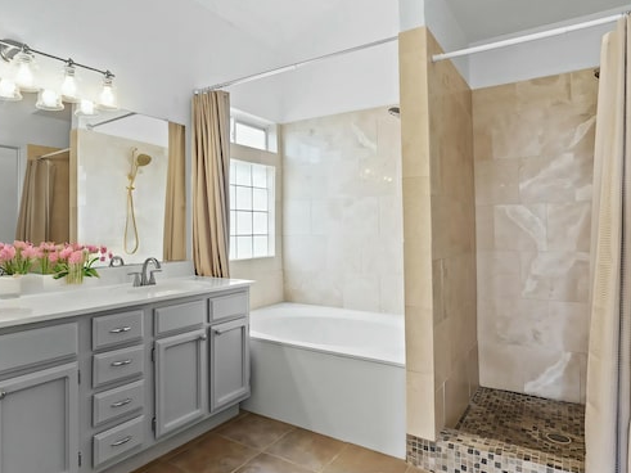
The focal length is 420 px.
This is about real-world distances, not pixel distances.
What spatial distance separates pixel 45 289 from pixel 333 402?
69.3 inches

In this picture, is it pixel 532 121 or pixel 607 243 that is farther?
pixel 532 121

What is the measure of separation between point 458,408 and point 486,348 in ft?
2.28

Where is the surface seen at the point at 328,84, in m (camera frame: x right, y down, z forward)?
(0.11, -1.36, 3.78)

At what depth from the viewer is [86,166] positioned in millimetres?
2454

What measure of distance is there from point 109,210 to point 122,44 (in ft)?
3.43

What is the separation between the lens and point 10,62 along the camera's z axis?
6.74 ft

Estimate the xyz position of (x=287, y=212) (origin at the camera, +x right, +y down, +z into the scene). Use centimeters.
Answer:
(-28, -23, 407)

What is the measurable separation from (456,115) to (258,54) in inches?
75.4

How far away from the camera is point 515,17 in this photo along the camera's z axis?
2762 mm

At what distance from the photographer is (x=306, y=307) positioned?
380 centimetres

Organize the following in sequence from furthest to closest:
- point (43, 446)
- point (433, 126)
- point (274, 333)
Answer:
point (274, 333) → point (433, 126) → point (43, 446)

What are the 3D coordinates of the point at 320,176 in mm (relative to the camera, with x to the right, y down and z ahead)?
(40, -546, 3855)

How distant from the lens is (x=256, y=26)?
3531 mm

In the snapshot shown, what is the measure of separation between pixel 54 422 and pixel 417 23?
8.16 ft

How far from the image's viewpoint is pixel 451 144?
2529mm

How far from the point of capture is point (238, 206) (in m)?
3.78

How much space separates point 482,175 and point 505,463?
6.04 ft

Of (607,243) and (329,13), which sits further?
(329,13)

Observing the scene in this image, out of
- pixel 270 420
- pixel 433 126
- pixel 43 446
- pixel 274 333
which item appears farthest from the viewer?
pixel 274 333

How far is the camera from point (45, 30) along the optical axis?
2197 millimetres

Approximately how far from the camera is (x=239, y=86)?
3497 mm

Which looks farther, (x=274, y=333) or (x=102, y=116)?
(x=274, y=333)
